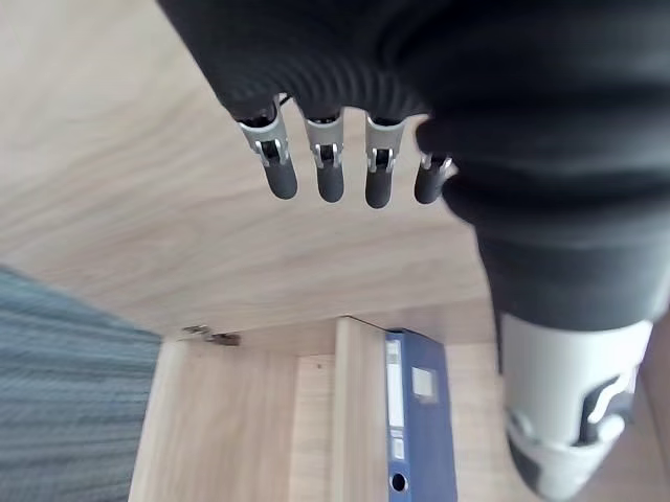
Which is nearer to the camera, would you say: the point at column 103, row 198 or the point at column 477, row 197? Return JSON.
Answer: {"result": "point at column 477, row 197"}
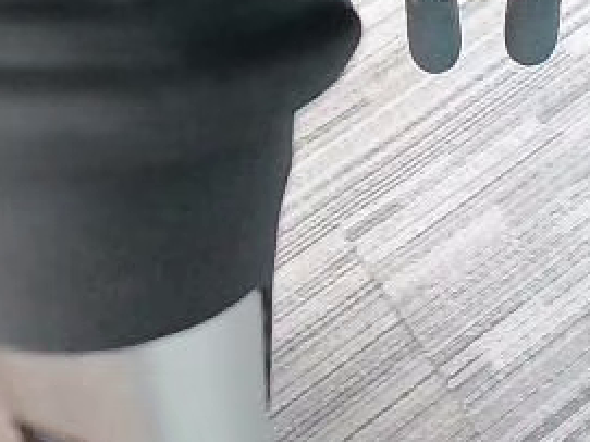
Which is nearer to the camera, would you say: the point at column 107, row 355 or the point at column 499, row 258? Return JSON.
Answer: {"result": "point at column 107, row 355"}
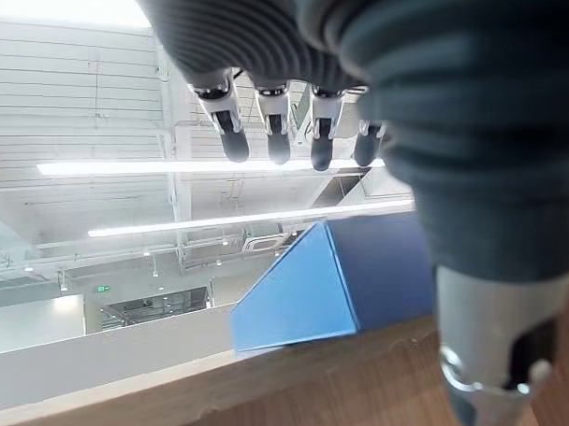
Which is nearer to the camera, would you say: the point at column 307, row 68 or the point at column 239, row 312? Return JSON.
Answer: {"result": "point at column 307, row 68"}
